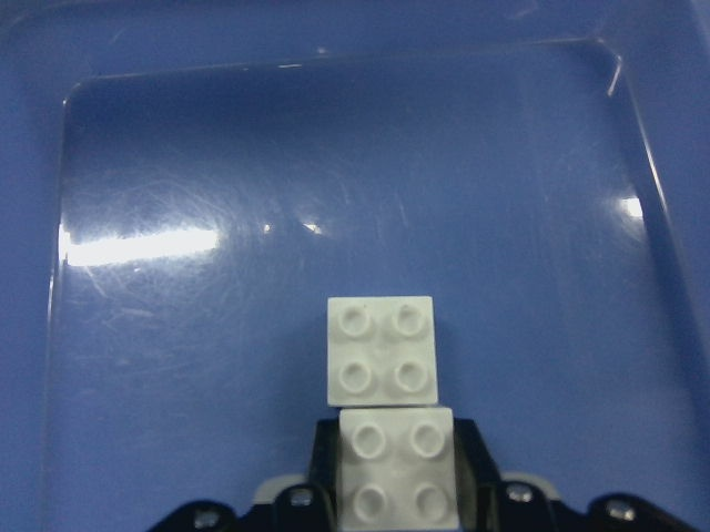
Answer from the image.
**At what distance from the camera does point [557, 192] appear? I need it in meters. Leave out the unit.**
0.189

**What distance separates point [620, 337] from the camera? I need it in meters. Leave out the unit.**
0.174

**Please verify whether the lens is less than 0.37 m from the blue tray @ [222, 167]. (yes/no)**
Yes

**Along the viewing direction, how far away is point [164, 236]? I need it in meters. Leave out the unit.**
0.183

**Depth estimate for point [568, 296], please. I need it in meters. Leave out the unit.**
0.178

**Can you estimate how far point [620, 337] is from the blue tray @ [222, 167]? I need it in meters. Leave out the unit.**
0.152

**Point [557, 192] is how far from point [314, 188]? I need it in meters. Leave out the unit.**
0.089

